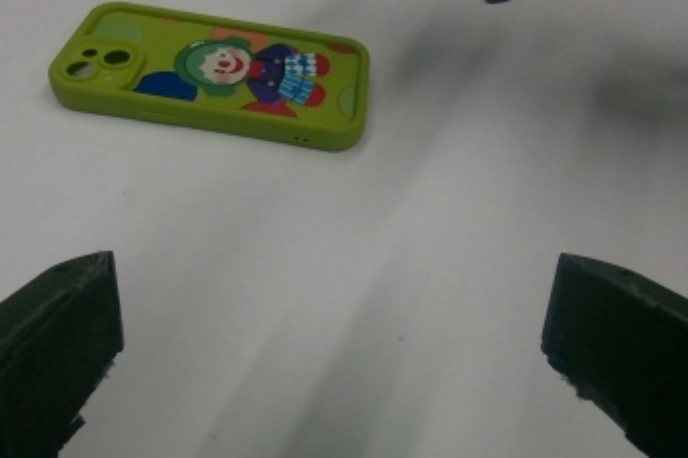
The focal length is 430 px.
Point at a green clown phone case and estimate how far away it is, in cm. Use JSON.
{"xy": [160, 64], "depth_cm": 21.0}
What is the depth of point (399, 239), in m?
0.178
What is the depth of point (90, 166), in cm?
18.5
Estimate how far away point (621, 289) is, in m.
0.072
